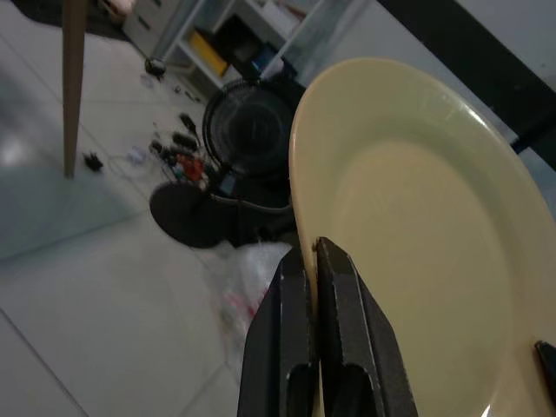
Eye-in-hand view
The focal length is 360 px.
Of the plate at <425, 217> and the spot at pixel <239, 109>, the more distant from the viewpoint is the spot at pixel <239, 109>.
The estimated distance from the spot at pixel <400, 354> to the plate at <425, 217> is 10.4 centimeters.
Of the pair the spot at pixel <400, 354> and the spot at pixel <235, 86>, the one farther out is the spot at pixel <235, 86>.
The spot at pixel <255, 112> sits 102.4 centimeters from the camera.
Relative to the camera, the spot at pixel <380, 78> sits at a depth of 15.7 centimeters.
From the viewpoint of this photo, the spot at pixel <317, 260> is 9.2 centimeters away.
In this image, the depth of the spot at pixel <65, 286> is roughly 85.2 centimeters.
